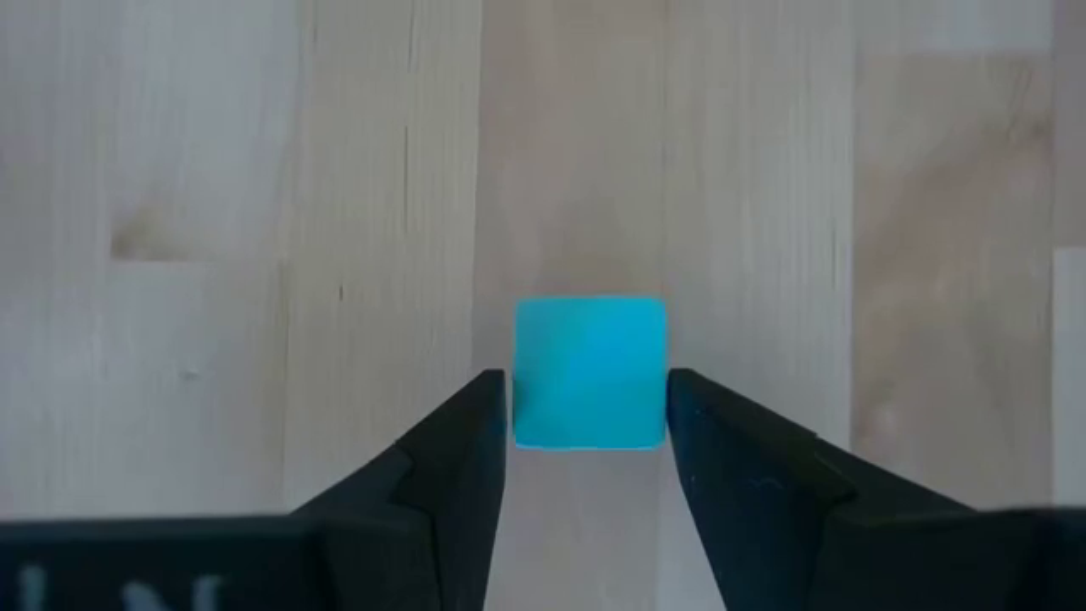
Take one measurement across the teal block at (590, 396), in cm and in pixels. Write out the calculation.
True size ≈ 3.0 cm
Edge pixels: (590, 297), (590, 450)
Size in pixels = 450 - 297 = 153 px
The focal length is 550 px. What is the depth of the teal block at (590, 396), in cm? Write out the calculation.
Distance = focal length · true size / size in pixels = 550 · 3.0 / 153 = 10.8 cm
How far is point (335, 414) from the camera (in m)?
0.140
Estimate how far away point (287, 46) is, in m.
0.143
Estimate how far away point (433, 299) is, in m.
0.139
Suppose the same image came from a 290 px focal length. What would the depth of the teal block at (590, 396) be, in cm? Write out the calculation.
Distance = focal length · true size / size in pixels = 290 · 3.0 / 153 = 5.7 cm
